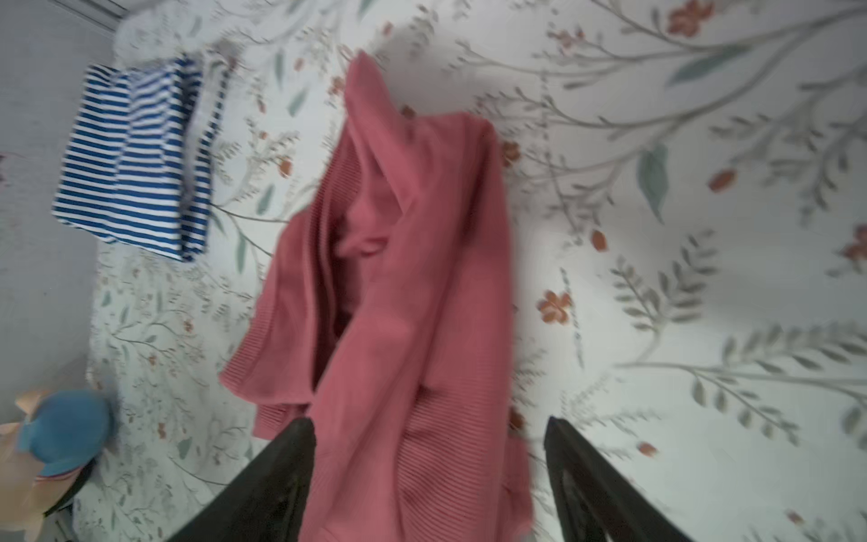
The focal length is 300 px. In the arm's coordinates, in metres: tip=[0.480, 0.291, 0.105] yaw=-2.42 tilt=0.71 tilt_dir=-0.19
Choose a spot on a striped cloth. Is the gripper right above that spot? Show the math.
Striped cloth: at (133, 190)
Going straight down, the gripper lands at: (484, 391)
Offset right in the picture ≈ -0.354 m
Offset up in the picture ≈ 0.136 m
Picture right, in the arm's axes = (cos(yaw), sin(yaw)) = (cos(-2.42), sin(-2.42)) = (-0.751, -0.661)
Picture up, in the arm's axes = (-sin(yaw), cos(yaw)) = (0.661, -0.751)
Move = offset right × picture right + offset up × picture up = -0.354 × (-0.751, -0.661) + 0.136 × (0.661, -0.751) = (0.356, 0.132) m
Goal = tip + move = (0.480, 0.291) + (0.356, 0.132) = (0.836, 0.423) m
Length of the move = √(0.356² + 0.132²) = 0.380 m
Lined up (within 0.02 m)? 0.380 ≥ 0.02, so no
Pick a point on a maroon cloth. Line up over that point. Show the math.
Maroon cloth: at (375, 348)
Going straight down, the gripper lands at: (484, 391)
Offset right in the picture ≈ -0.045 m
Offset up in the picture ≈ 0.018 m
Picture right, in the arm's axes = (cos(yaw), sin(yaw)) = (cos(-2.42), sin(-2.42)) = (-0.751, -0.661)
Picture up, in the arm's axes = (-sin(yaw), cos(yaw)) = (0.661, -0.751)
Move = offset right × picture right + offset up × picture up = -0.045 × (-0.751, -0.661) + 0.018 × (0.661, -0.751) = (0.046, 0.016) m
Goal = tip + move = (0.480, 0.291) + (0.046, 0.016) = (0.526, 0.307) m
Length of the move = √(0.046² + 0.016²) = 0.049 m
Lined up to begin with (within 0.02 m)? 0.049 ≥ 0.02, so no
